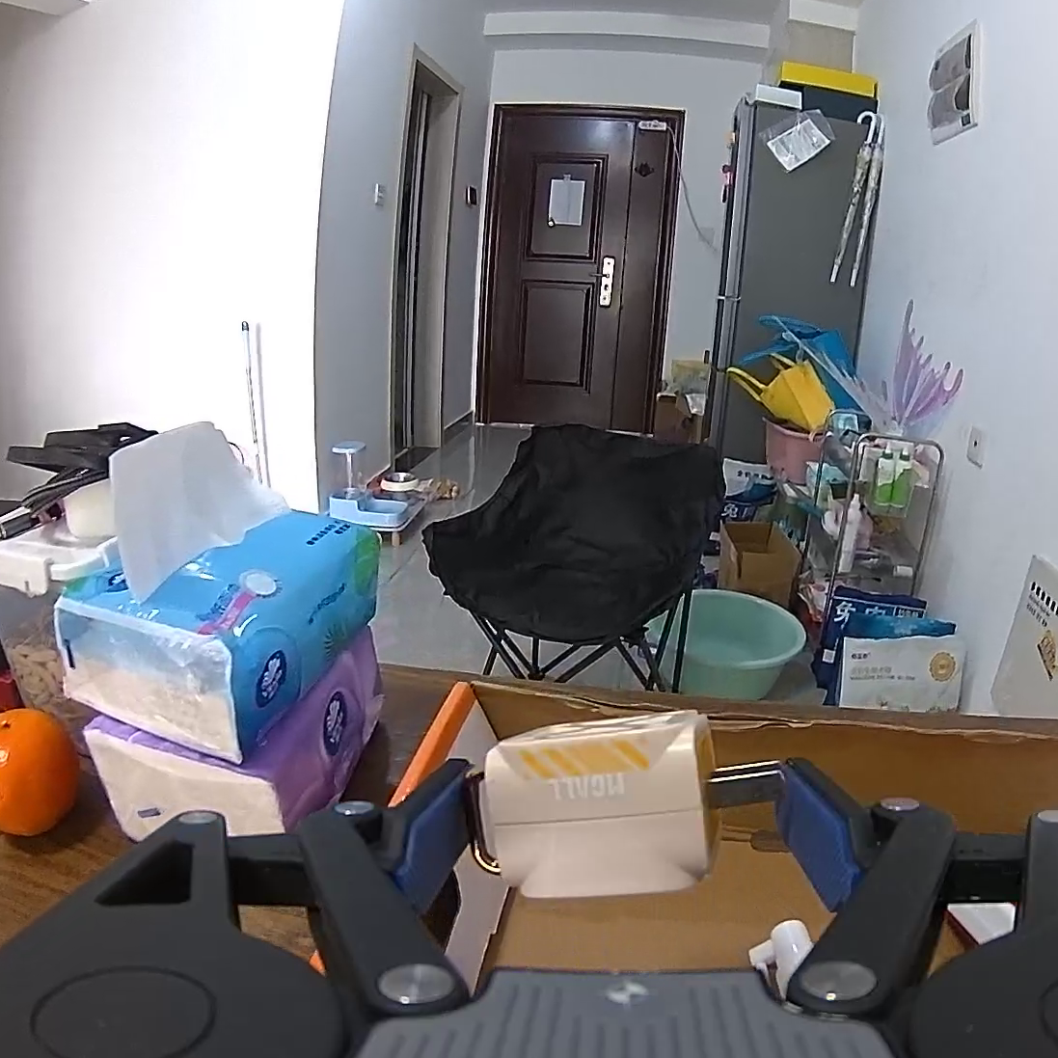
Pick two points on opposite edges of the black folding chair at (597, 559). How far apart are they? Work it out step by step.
Real size ≈ 55.6 cm
Edge pixels: (423, 531), (699, 576)
Size in pixels = √((699 - 423)² + (576 - 531)²) = 280 px
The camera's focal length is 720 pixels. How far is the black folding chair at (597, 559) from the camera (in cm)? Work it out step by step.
Depth = focal length × real size / size in pixels = 720 × 55.6 / 280 = 143.0 cm
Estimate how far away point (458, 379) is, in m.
4.056
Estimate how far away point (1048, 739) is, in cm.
29.0
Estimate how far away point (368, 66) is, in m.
2.084
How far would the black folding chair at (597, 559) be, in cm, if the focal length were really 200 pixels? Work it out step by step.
Depth = focal length × real size / size in pixels = 200 × 55.6 / 280 = 39.7 cm
